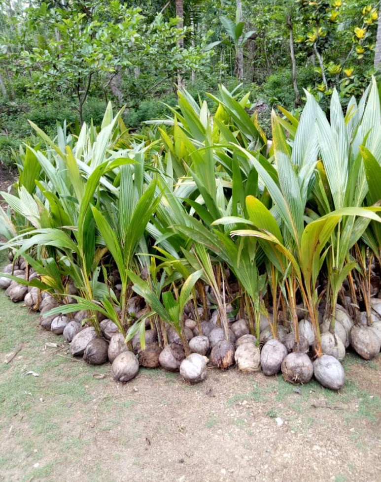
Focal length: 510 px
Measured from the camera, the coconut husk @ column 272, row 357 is 3.3 meters away.
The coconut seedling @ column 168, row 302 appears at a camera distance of 3.2 meters.
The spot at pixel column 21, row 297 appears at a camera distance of 4.5 meters.
